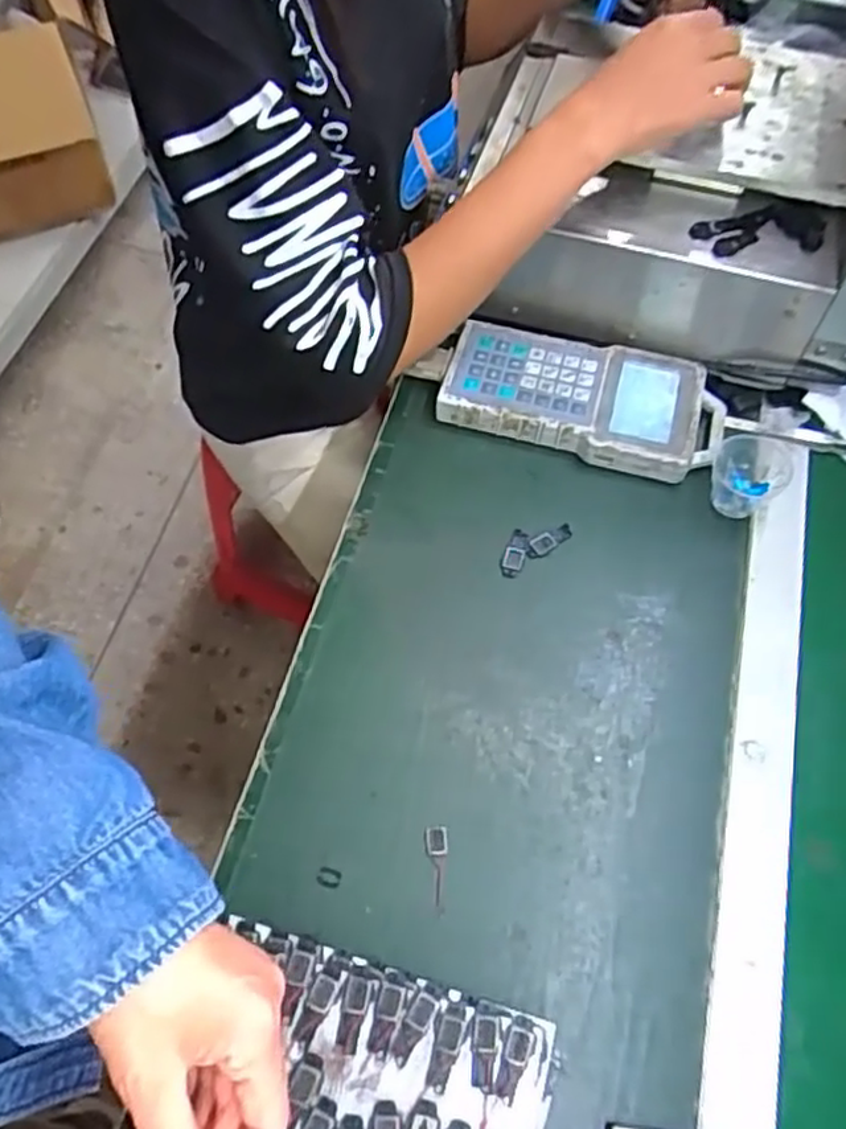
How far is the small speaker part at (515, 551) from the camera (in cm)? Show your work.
Opposite edges: (525, 533), (505, 577)
Physical size ≈ 3.6 cm
Size in the image = sqrt((525 - 505)^2 + (577 - 533)^2) = 48 px
Focal length ≈ 830 px
Distance from the camera = focal length * physical size / size in the image = 830 * 3.6 / 48 = 62.2 cm
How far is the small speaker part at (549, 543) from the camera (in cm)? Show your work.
Opposite edges: (527, 552), (572, 532)
Physical size ≈ 3.7 cm
Size in the image = sqrt((572 - 527)^2 + (552 - 532)^2) = 49 px
Distance from the camera = focal length * physical size / size in the image = 830 * 3.7 / 49 = 62.7 cm
